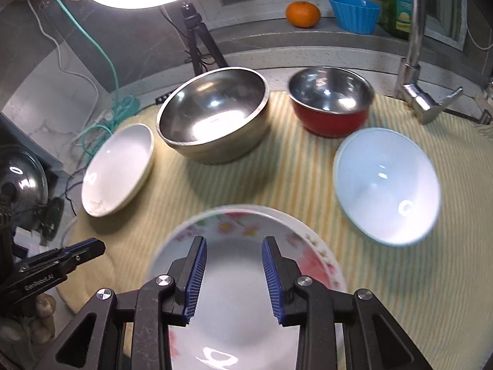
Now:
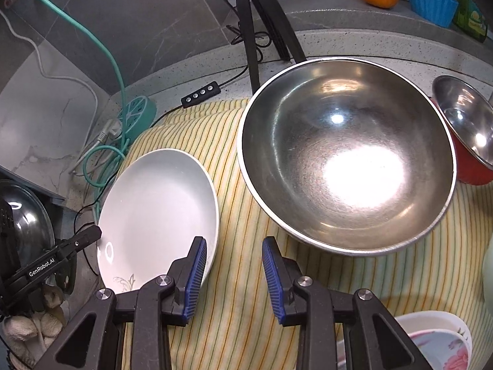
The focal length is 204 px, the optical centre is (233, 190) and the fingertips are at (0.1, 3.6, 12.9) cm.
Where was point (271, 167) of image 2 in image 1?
[177, 130]
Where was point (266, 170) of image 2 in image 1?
[172, 130]
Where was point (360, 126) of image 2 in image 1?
[226, 106]
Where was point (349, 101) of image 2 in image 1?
[221, 93]
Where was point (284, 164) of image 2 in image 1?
[182, 127]
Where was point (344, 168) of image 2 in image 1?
[211, 127]
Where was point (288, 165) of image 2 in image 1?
[186, 129]
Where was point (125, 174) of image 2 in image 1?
[108, 142]
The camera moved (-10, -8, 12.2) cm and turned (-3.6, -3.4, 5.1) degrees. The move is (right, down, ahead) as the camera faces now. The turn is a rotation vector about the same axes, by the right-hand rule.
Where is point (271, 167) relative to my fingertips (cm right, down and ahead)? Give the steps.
Same point in image 1: (177, 130)
Lens distortion: too large to triangulate
Depth by eye ≈ 13.5 cm
Right of the camera = (x - centre x) * depth / focal length = (271 - 233) * 13.5 / 204 = 2.5 cm
Down from the camera = (y - centre y) * depth / focal length = (167 - 190) * 13.5 / 204 = -1.5 cm
Offset = (right, down, depth) - fingertips = (2.5, -1.5, 13.5) - (0.1, 3.6, 12.9) = (2.4, -5.1, 0.6) cm
Between the fingers? no
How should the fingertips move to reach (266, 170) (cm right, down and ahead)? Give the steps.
Same point in image 1: (172, 130)
Lens distortion: too large to triangulate
Depth by eye ≈ 13.1 cm
Right of the camera = (x - centre x) * depth / focal length = (266 - 233) * 13.1 / 204 = 2.1 cm
Down from the camera = (y - centre y) * depth / focal length = (170 - 190) * 13.1 / 204 = -1.3 cm
Offset = (right, down, depth) - fingertips = (2.1, -1.3, 13.1) - (0.1, 3.6, 12.9) = (2.0, -4.9, 0.2) cm
Between the fingers? no
